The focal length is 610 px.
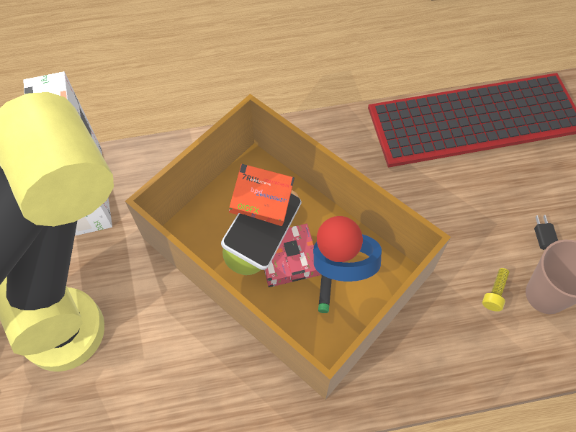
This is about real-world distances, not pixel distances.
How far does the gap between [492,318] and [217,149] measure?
495 mm

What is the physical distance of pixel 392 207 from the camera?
87.0cm

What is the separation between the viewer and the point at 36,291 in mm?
709

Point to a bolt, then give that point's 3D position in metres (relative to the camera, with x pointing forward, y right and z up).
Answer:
(496, 294), at (0.898, 0.309, -0.116)

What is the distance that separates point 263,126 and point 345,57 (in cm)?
119.9

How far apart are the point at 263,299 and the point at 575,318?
46.6 cm

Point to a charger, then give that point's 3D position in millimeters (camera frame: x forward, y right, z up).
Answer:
(545, 233), at (950, 404, -28)

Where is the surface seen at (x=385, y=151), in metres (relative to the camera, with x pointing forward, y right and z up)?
(1.029, 0.166, 0.109)

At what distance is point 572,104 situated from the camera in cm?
107.3

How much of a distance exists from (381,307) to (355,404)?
14.7 centimetres

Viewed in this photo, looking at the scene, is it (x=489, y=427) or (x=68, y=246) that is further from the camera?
(x=489, y=427)

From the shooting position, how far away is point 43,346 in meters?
0.79

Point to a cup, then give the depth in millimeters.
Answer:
(559, 275), 913 millimeters

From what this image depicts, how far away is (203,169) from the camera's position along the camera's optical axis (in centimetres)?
96.7

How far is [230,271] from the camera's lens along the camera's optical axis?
93.7 centimetres

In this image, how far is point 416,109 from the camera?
42.00 inches

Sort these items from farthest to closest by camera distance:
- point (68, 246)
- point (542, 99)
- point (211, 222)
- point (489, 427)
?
point (489, 427)
point (542, 99)
point (211, 222)
point (68, 246)

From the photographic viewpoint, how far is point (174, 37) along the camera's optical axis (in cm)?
213.5

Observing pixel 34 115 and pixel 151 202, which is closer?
pixel 34 115

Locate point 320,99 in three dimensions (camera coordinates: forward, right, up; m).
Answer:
(1.999, 0.108, 0.384)
